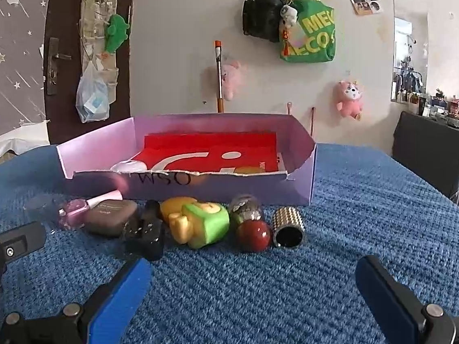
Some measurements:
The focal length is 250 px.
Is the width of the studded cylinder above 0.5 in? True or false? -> true
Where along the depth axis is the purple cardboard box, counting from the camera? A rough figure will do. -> 10 in
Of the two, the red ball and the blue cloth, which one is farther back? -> the red ball
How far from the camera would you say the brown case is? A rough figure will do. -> 8 in
